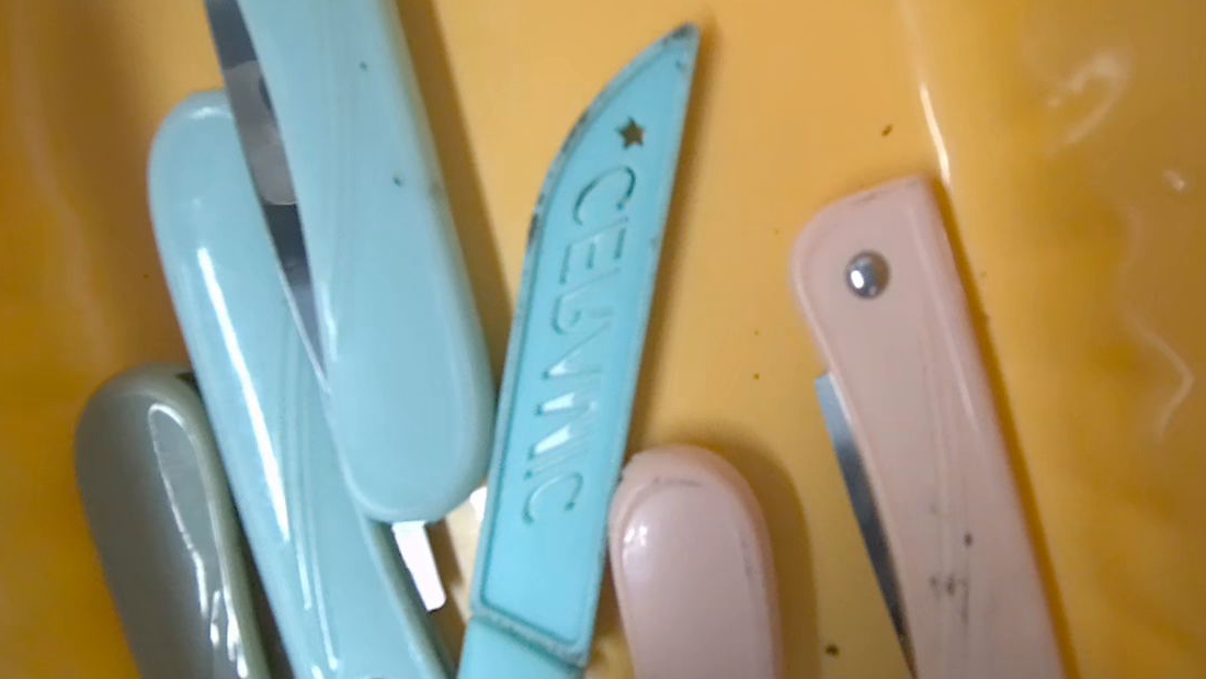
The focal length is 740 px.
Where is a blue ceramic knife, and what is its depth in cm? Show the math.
Location: (601, 212)
Opposite edges: (495, 435), (623, 458)
Span in the image = √((623 - 495)² + (458 - 435)²) = 130 px
Physical span ≈ 1.9 cm
Distance from the camera = focal length × physical span / span in the image = 740 × 1.9 / 130 = 10.8 cm
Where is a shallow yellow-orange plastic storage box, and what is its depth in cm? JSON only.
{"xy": [1186, 66], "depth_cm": 7.1}
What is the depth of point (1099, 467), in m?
0.10
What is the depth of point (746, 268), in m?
0.11
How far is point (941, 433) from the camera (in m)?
0.10
